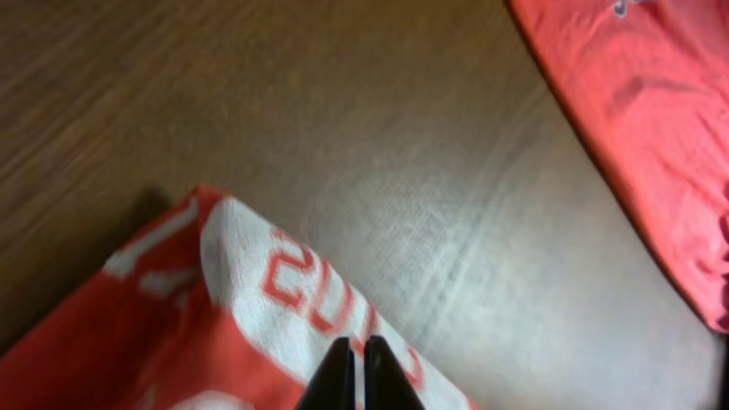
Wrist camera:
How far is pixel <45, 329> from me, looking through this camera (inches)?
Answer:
roughly 5.1 in
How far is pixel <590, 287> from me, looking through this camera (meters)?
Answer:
roughly 0.292 m
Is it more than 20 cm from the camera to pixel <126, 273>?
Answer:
no
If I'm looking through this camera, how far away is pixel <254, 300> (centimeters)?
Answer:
roughly 12.4 cm
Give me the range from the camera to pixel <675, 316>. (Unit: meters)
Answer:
roughly 0.352 m
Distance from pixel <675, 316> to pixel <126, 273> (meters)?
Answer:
roughly 0.406 m
